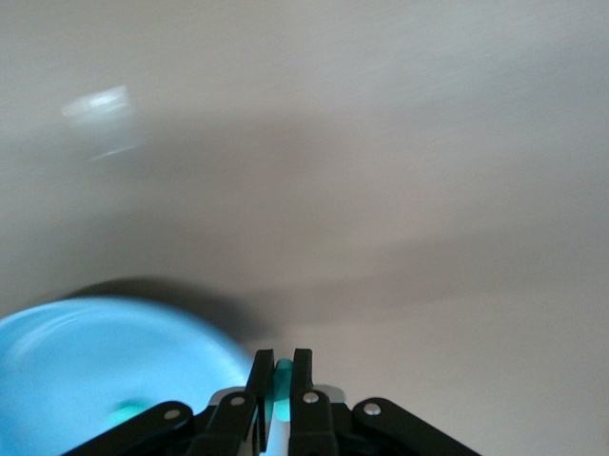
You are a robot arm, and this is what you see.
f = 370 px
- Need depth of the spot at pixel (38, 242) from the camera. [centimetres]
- Roughly 21.0 cm.
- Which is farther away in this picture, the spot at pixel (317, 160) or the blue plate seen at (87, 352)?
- That's the blue plate seen at (87, 352).
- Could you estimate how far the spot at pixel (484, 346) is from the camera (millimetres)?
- 239 mm.
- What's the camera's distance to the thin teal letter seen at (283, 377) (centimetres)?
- Close to 14.6 cm.
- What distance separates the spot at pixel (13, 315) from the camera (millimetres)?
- 209 mm, roughly.
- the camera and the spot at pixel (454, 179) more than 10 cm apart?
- yes
